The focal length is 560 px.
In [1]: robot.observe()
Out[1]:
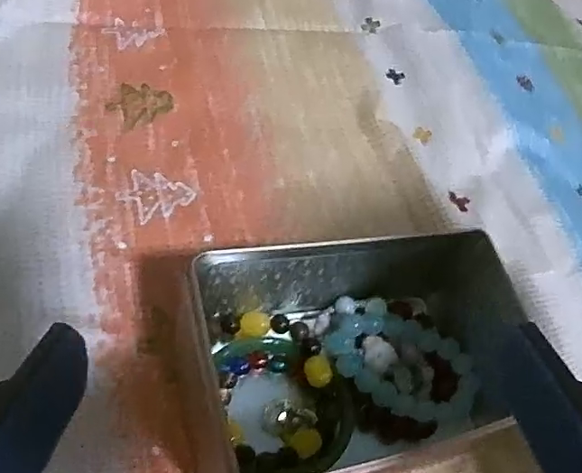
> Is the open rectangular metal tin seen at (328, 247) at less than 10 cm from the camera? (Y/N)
N
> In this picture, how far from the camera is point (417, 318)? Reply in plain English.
Somewhere near 28.8 cm.
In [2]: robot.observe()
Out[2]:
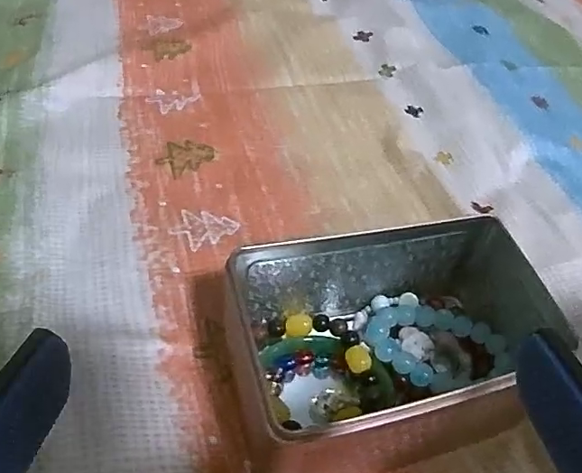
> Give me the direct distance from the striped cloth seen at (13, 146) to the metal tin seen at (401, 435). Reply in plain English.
That's roughly 32.2 cm.
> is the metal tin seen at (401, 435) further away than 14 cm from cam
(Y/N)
Y
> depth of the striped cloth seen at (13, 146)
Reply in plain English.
36.3 cm from the camera.
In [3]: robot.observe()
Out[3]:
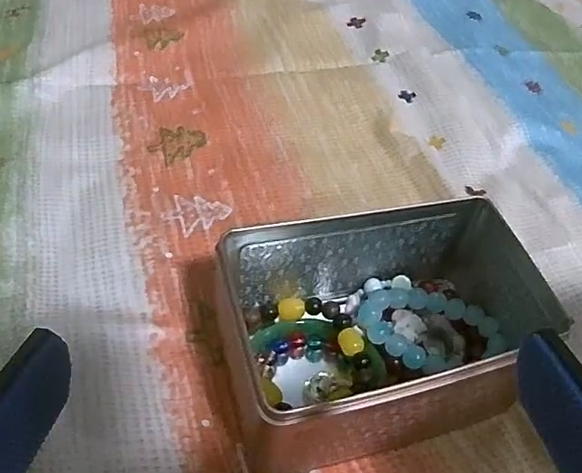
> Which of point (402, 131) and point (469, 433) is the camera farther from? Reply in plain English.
That's point (402, 131).
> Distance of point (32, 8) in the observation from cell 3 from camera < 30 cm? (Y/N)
N
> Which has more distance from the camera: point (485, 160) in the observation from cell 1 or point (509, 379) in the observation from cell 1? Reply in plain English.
The farther one is point (485, 160) in the observation from cell 1.
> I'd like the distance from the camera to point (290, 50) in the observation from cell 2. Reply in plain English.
Estimated at 48.9 cm.
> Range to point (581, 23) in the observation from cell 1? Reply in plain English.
Depth: 57.1 cm.
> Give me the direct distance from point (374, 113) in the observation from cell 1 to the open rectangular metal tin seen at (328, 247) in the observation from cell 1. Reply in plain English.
Looks like 18.0 cm.
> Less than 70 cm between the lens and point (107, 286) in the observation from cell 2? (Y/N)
Y
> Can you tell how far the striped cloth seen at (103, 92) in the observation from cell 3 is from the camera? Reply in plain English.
40.8 cm from the camera.
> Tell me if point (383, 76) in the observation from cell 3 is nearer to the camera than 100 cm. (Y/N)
Y
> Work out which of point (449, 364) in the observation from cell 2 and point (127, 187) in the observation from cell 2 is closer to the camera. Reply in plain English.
I'd say point (449, 364) in the observation from cell 2.
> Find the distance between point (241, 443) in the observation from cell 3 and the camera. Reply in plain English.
I'd estimate 24.7 cm.
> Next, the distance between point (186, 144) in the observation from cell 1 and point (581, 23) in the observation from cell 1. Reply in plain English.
52.5 cm
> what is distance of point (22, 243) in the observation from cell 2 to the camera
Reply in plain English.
It's 30.8 cm away.
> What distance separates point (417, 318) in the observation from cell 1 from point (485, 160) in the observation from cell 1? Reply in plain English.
~15.4 cm
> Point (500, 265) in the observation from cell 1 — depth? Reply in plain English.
24.4 cm from the camera.
